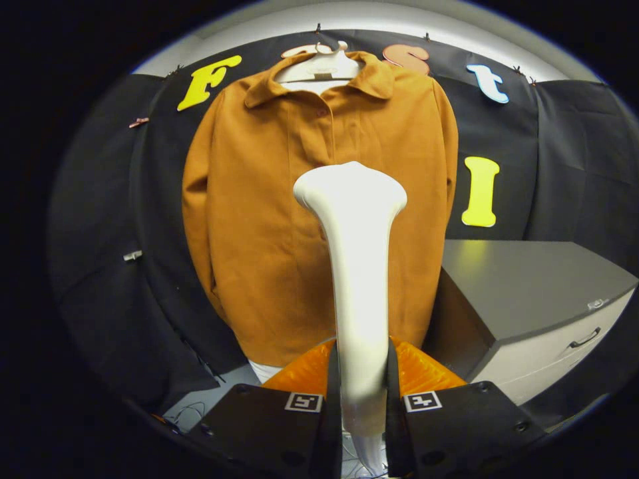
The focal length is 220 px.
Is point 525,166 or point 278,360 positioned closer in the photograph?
point 278,360

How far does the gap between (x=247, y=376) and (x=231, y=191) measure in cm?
142.8

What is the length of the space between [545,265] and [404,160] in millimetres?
322

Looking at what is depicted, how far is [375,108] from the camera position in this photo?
23.7cm

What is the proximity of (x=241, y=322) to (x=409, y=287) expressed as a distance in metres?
0.267

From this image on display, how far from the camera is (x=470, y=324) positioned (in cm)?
16.8

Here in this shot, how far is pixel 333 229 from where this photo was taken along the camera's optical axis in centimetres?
13.2

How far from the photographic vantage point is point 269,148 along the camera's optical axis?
267mm

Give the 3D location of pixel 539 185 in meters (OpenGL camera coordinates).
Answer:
(0.927, 0.302, -0.550)

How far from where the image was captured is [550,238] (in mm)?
540

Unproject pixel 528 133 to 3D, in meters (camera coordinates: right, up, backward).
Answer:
(0.845, 0.564, -0.484)

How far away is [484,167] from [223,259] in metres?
0.857

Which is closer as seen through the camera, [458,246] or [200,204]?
[200,204]

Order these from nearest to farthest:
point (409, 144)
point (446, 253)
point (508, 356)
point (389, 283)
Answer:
point (508, 356) < point (409, 144) < point (389, 283) < point (446, 253)

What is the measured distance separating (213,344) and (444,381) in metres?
1.253

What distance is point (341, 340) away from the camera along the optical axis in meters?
0.115

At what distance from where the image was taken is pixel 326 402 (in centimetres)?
6.5

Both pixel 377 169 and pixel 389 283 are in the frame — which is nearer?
pixel 377 169

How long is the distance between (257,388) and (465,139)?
87.2 cm

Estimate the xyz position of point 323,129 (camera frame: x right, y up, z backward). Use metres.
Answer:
(-0.002, 0.164, -0.251)

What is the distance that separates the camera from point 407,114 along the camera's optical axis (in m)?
0.234

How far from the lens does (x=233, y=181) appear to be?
10.94 inches

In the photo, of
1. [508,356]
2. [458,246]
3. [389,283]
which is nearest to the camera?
[508,356]
